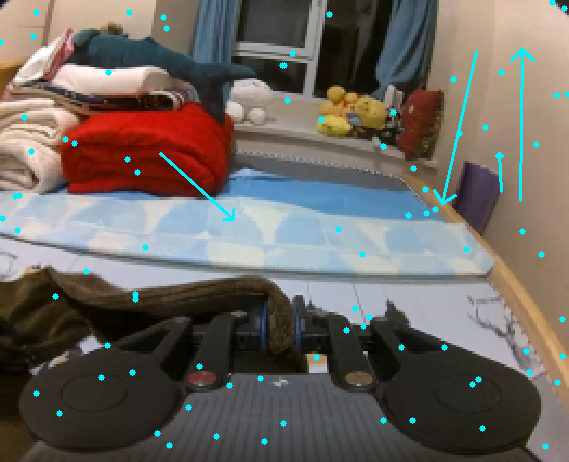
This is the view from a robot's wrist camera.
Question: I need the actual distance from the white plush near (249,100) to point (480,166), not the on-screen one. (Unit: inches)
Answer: 42.6 inches

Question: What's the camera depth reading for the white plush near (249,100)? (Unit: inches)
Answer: 43.2 inches

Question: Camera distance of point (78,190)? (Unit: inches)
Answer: 26.9 inches

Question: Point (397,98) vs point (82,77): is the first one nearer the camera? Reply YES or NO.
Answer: NO

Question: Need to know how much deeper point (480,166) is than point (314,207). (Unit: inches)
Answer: 5.1 inches

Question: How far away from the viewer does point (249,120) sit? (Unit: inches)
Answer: 45.2 inches

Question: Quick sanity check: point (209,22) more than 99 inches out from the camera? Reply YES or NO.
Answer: NO

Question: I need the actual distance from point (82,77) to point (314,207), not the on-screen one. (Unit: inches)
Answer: 36.9 inches

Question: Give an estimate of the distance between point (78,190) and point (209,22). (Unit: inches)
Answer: 53.0 inches

